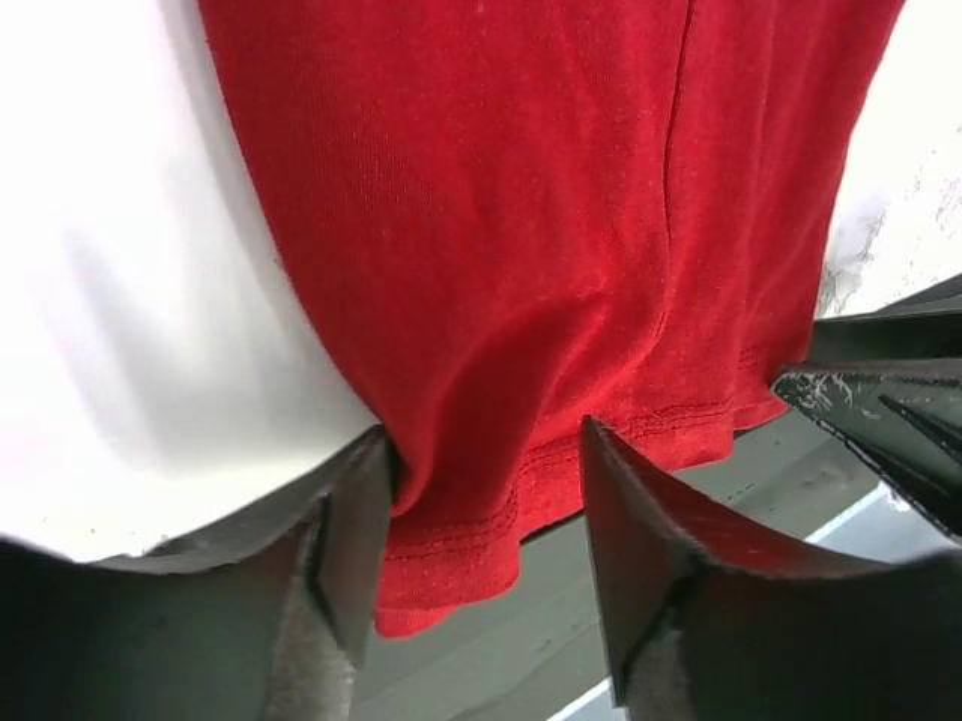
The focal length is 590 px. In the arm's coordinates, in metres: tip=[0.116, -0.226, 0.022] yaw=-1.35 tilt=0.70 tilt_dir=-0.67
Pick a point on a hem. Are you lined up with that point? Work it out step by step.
Hem: pixel (496, 512)
Where the gripper would land if lowered straight down: (482, 436)
Error right in the image ≈ -0.001 m
Error up in the image ≈ -0.019 m
Image right, in the arm's axes = (cos(yaw), sin(yaw)) = (cos(-1.35), sin(-1.35)) = (0.219, -0.976)
Image up, in the arm's axes = (-sin(yaw), cos(yaw)) = (0.976, 0.219)
Move = error right · image right + error up · image up = -0.001 · (0.219, -0.976) + (-0.019) · (0.976, 0.219) = (-0.019, -0.003) m
Goal = tip + move = (0.116, -0.226) + (-0.019, -0.003) = (0.097, -0.229) m
Distance to move = √((-0.019)² + (-0.003)²) = 0.019 m
Lined up (within 0.02 m)? 0.019 < 0.02, so yes
